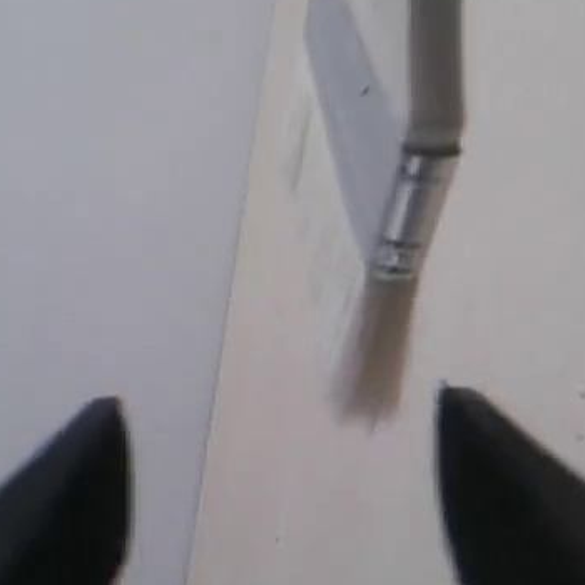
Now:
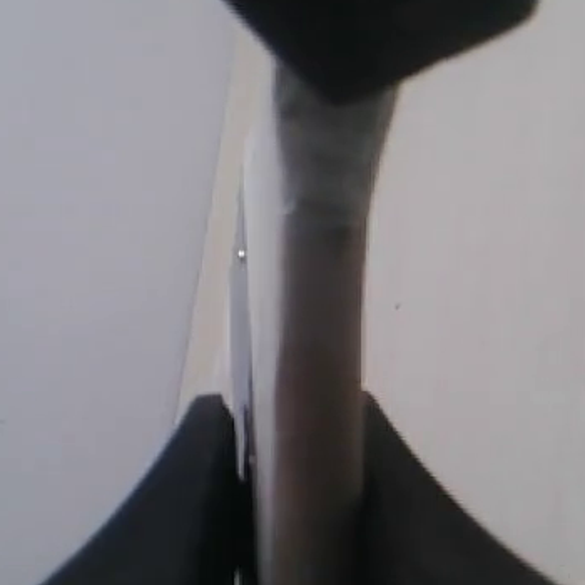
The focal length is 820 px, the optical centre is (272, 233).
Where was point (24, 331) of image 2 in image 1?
[96, 221]
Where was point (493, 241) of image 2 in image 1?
[520, 103]
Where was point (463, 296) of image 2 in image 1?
[493, 155]
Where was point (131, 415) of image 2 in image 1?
[192, 301]
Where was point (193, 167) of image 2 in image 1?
[243, 76]
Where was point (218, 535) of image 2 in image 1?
on the gripper
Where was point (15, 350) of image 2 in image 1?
[89, 237]
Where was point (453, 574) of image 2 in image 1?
on the gripper
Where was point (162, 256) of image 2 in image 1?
[217, 158]
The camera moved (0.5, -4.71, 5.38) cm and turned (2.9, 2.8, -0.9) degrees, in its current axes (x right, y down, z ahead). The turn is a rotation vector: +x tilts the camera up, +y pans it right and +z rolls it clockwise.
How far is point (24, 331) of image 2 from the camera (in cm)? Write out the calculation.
Same point in image 1: (96, 221)
Lens distortion: small
With the camera's turn undone = (96, 221) rotated by (-2.9, -2.8, 0.9) degrees = (53, 260)
Disparity in y = 260 − 331 = -71 px
Pixels from centre = 260 − 233 = 27 px
Depth = (focal length × move down − pixels from centre × move ahead) ÷ disparity = (820 × (-4.71) − 27 × 5.38) ÷ (-71) = (-3862.2 − 145.26) ÷ (-71) = -4007.46 ÷ (-71) = 56.4 cm
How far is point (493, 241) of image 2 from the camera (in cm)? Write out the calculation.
Same point in image 1: (520, 103)
Lens distortion: small
With the camera's turn undone = (520, 103) rotated by (-2.9, -2.8, 0.9) degrees = (477, 150)
Disparity in y = 150 − 241 = -91 px
Pixels from centre = 150 − 233 = -83 px
Depth = (focal length × move down − pixels from centre × move ahead) ÷ disparity = (820 × (-4.71) − (-83) × 5.38) ÷ (-91) = (-3862.2 − (-446.54)) ÷ (-91) = -3415.66 ÷ (-91) = 37.5 cm
